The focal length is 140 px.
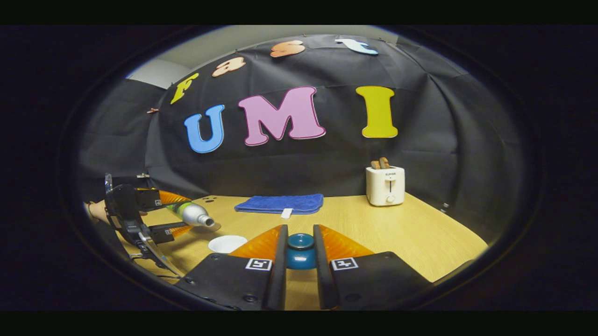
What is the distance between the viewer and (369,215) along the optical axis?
0.354 metres

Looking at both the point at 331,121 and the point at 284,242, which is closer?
the point at 284,242

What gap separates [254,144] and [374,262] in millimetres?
579

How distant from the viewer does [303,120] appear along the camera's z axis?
47.4 centimetres

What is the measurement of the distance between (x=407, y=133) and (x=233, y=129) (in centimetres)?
73.0

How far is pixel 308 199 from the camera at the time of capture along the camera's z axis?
1.738 feet

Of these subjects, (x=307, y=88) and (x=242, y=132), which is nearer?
(x=307, y=88)

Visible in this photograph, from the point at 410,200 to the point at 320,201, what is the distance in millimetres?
347

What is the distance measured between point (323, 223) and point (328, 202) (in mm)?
168

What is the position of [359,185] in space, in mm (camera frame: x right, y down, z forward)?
(241, 29, 533)

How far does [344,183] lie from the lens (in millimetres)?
543

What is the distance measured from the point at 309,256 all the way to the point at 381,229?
0.256m

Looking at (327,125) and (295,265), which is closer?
(295,265)

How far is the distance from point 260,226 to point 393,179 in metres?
0.422

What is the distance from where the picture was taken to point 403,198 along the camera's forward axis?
0.366 meters

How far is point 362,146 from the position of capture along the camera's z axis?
47.5cm

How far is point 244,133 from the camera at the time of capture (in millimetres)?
529

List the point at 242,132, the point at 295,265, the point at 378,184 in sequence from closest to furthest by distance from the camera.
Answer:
the point at 295,265
the point at 378,184
the point at 242,132

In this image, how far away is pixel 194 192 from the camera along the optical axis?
2.453 feet

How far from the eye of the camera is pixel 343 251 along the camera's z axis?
0.085 meters

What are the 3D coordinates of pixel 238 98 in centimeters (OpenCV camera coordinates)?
(-26.1, -39.3, 46.1)

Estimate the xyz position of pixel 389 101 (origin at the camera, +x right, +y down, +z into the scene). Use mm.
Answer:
(354, -346, 368)

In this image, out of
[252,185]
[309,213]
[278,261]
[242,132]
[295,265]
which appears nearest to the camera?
[278,261]
